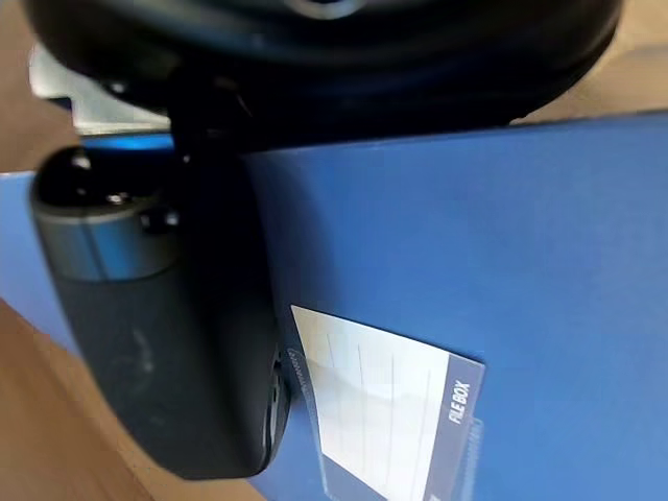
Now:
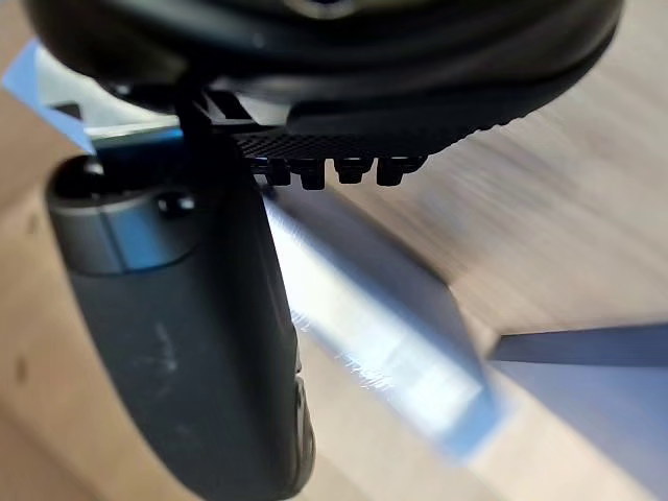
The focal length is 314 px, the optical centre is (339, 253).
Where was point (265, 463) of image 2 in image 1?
on the gripper
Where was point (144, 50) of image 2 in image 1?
on the gripper
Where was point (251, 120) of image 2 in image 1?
on the gripper
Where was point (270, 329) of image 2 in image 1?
on the gripper
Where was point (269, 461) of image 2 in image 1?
on the gripper
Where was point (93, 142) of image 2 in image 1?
on the gripper
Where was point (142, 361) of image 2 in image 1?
on the gripper
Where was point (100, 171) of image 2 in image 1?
on the gripper
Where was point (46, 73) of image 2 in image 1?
on the gripper
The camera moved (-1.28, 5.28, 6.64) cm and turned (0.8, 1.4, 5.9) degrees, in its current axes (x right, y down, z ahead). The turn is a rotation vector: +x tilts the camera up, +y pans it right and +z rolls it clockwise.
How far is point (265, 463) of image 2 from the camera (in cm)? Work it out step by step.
Match in image 1: it moves with the camera, so can't triangulate
Estimated depth ≈ 6.8 cm
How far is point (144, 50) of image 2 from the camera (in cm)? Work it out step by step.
Match in image 1: it moves with the camera, so can't triangulate
Estimated depth ≈ 4.2 cm
